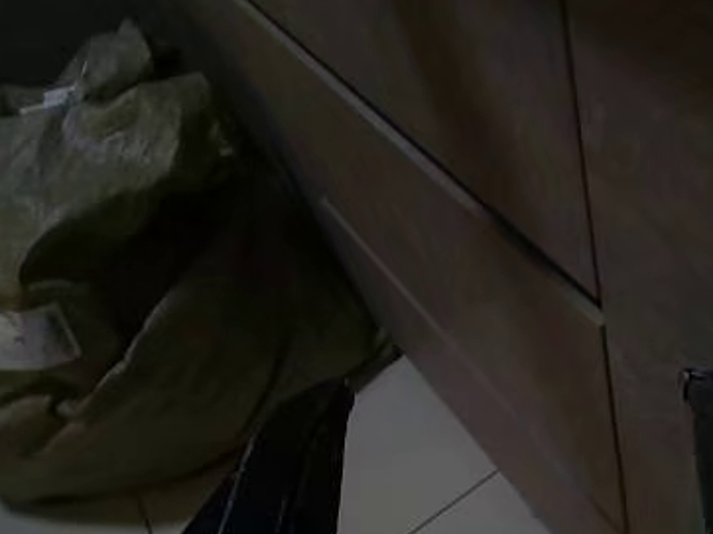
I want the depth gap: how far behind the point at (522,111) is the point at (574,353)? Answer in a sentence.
My estimate is 4.2 inches.
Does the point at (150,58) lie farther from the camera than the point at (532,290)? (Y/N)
Y.
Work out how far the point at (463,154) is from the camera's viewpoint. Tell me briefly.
Depth: 14.2 inches.
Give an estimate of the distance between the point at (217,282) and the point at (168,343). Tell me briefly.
approx 3.3 inches
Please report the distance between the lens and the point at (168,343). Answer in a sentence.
The camera is 34.2 inches from the point at (168,343).
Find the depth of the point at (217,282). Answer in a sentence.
The point at (217,282) sits about 35.2 inches away.
